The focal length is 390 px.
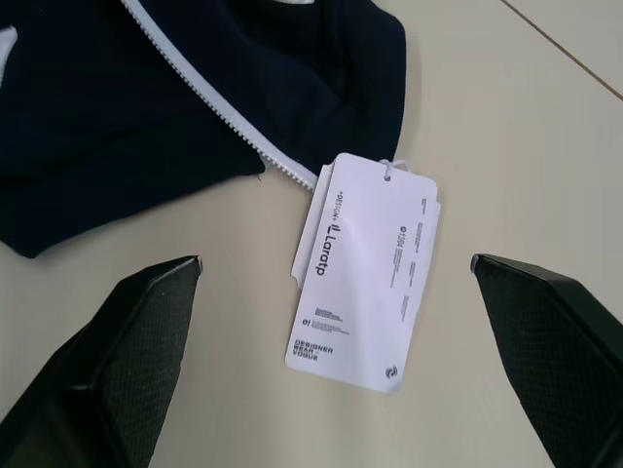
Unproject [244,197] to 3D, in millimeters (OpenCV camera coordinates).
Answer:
(-35, -20, 219)

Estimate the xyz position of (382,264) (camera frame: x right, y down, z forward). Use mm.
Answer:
(39, 16, 200)

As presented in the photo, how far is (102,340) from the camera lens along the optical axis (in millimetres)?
61

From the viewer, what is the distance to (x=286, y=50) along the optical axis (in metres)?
0.234

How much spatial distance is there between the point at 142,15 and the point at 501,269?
225 millimetres

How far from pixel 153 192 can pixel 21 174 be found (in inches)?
2.70

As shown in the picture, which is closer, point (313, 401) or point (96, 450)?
point (96, 450)

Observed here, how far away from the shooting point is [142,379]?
6.7 cm

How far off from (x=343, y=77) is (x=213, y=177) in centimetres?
10.0

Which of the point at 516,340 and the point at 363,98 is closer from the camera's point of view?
the point at 516,340

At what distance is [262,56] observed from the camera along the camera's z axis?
0.724 feet

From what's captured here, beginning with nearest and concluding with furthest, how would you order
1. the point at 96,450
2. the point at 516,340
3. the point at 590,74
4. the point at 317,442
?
1. the point at 96,450
2. the point at 516,340
3. the point at 317,442
4. the point at 590,74

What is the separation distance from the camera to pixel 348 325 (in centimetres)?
19.4

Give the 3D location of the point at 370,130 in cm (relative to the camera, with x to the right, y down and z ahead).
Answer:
(3.6, -5.9, 21.9)

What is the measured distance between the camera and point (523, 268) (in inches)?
3.22

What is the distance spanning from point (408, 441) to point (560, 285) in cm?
14.0

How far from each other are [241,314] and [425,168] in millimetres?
137

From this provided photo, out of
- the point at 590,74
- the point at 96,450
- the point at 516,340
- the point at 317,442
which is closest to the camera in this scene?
the point at 96,450

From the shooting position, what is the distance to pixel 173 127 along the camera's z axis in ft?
0.695

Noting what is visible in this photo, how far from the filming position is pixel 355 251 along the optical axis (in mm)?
200

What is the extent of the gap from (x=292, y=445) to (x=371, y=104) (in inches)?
7.28

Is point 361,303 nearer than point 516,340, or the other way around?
point 516,340

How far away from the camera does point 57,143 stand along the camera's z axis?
0.204 metres
